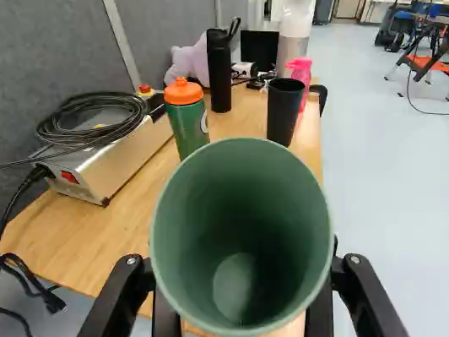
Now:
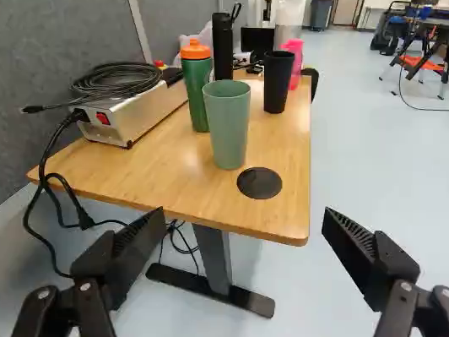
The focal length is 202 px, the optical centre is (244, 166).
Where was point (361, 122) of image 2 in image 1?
[367, 127]
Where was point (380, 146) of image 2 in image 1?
[387, 156]
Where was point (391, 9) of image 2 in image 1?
[397, 3]
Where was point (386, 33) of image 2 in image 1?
[391, 28]
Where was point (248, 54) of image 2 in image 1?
[248, 66]
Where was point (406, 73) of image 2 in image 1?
[414, 74]
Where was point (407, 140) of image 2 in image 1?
[415, 149]
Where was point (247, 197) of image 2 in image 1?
hidden
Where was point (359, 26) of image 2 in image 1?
[363, 20]
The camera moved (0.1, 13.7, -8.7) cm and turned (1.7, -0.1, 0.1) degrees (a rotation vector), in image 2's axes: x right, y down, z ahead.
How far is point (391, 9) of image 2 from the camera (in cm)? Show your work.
In image 1: (397, 3)
Lens distortion: too large to triangulate
Estimated depth ≈ 423.0 cm
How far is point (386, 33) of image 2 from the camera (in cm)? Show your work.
In image 1: (391, 28)
Lens distortion: small
With the camera's turn undone = (391, 28) rotated by (-1.7, 0.1, -0.1) degrees = (388, 36)
Shift in y = 36 - 33 = 3 px, too small to triangulate
Estimated depth ≈ 438.2 cm
